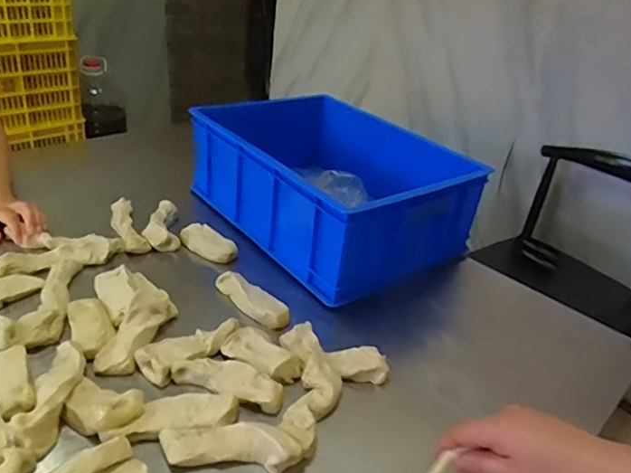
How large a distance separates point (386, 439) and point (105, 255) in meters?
0.529

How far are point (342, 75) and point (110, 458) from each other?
1604 mm

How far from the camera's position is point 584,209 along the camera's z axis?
1386 millimetres

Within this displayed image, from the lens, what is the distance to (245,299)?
2.615 feet

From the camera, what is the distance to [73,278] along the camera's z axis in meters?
0.809

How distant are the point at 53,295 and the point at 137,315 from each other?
0.450ft

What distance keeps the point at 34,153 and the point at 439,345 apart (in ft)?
6.253

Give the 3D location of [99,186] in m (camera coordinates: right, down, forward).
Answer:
(-0.935, -0.216, 2.284)

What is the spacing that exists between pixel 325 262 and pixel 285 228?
0.371 ft

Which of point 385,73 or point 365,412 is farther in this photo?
point 385,73

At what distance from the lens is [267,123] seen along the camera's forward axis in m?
1.165

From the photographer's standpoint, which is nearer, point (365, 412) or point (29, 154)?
point (365, 412)

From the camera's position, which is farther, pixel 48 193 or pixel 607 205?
pixel 48 193

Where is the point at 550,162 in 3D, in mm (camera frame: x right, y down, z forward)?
(598, -189, 1344)

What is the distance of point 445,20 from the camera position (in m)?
1.504

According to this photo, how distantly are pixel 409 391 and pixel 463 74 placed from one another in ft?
3.616

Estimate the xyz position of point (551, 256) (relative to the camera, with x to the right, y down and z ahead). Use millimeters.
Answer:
(598, 50, 1334)

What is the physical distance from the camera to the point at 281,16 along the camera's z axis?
2025mm

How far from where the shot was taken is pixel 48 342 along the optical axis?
2.271 feet

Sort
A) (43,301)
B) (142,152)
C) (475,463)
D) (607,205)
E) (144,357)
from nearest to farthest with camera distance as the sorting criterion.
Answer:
(475,463) < (144,357) < (43,301) < (607,205) < (142,152)

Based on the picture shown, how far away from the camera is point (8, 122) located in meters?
1.991

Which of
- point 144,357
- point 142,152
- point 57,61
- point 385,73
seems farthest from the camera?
point 142,152

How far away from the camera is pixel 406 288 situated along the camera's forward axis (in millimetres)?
870
